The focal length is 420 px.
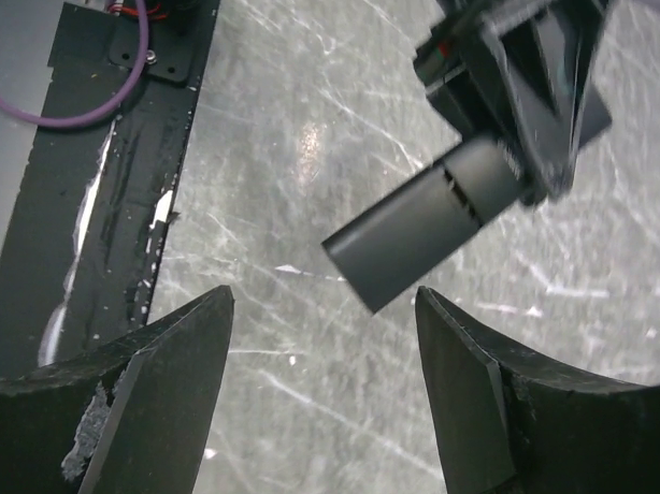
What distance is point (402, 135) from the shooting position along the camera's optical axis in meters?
0.477

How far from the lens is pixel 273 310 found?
0.406m

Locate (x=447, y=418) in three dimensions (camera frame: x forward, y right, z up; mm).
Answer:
(105, 30, -43)

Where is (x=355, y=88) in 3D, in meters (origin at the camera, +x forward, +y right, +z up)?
(0.467, 0.028, 0.176)

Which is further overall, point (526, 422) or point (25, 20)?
point (25, 20)

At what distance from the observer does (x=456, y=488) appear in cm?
9.8

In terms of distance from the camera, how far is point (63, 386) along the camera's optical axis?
6.6 cm

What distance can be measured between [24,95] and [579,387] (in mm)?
451

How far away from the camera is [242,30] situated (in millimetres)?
437

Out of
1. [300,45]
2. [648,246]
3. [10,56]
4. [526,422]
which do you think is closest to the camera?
[526,422]

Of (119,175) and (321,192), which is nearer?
(119,175)

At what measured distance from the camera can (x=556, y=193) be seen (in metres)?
0.191

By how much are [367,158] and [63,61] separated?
297 mm

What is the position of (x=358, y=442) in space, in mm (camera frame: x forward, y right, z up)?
(412, 28, -192)

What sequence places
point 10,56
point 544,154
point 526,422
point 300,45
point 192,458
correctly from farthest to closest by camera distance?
point 300,45, point 10,56, point 544,154, point 192,458, point 526,422

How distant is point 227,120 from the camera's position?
1.373ft

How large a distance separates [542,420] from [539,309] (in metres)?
0.499

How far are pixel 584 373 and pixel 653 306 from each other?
2.024 ft

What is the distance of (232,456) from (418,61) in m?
0.351

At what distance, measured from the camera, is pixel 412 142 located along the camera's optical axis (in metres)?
0.480

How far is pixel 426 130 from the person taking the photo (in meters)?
0.488

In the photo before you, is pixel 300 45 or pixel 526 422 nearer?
pixel 526 422

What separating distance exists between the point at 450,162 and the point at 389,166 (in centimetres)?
28.0
